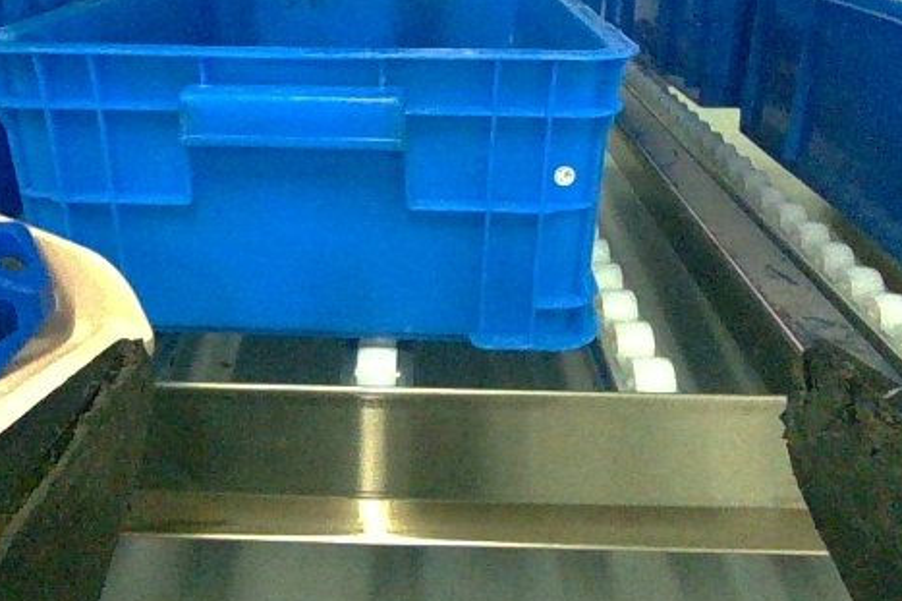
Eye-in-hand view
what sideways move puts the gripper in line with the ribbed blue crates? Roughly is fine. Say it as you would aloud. Fifty-one millimetres to the left
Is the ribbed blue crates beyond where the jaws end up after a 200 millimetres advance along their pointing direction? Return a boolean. True
